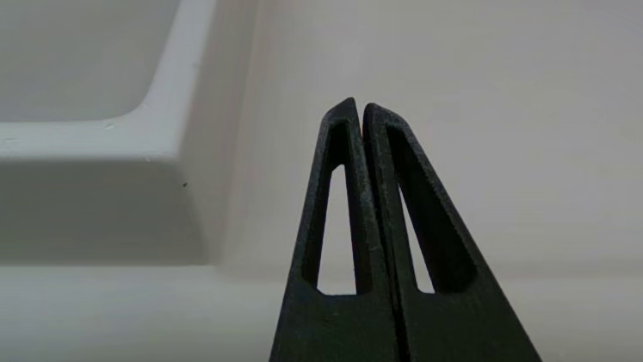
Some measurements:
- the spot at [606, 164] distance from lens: 24.3 centimetres
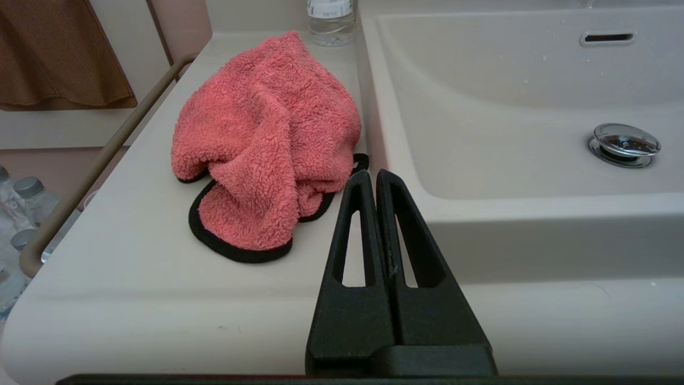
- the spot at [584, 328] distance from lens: 18.8 centimetres
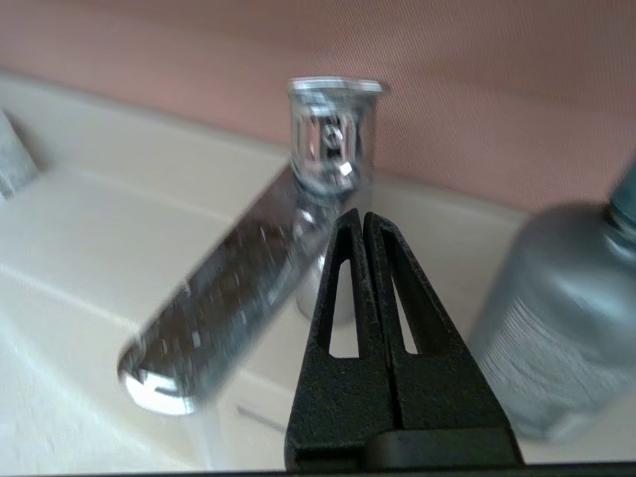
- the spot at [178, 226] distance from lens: 36.2 centimetres
